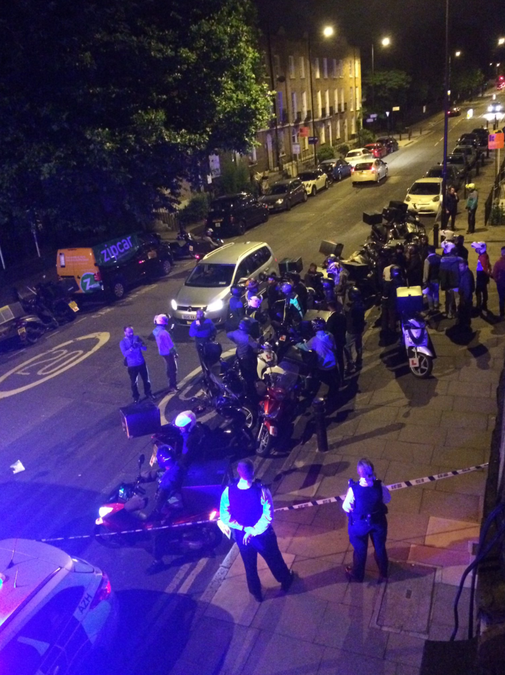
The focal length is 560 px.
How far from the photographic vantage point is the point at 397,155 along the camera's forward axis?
148ft

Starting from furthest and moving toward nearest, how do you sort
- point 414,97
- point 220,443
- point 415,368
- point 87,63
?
point 414,97 → point 87,63 → point 415,368 → point 220,443

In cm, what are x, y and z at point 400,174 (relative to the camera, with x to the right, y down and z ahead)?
(929, -1024, 3547)

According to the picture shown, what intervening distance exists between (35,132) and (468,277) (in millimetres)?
13311

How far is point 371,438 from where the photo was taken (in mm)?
8141

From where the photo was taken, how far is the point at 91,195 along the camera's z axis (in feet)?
61.6

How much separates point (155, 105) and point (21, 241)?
6.98 metres

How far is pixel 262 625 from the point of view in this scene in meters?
5.24

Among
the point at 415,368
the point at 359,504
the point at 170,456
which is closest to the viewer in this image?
the point at 359,504

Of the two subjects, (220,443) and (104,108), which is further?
(104,108)

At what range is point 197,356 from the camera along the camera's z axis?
12.3 metres

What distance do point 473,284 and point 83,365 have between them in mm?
8352

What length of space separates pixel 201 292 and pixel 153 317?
1.88 metres

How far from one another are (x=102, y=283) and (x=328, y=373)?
963cm

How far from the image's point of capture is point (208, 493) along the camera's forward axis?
626cm

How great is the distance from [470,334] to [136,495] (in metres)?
7.74

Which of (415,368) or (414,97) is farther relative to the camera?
(414,97)

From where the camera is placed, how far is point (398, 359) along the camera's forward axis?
35.0ft

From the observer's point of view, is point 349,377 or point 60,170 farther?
point 60,170

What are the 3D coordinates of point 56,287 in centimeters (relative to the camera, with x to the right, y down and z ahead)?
(-542, -140, 1562)

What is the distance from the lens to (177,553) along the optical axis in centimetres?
636

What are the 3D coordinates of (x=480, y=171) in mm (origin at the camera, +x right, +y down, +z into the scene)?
(13686, -10009, 33906)

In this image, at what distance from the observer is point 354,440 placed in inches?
321
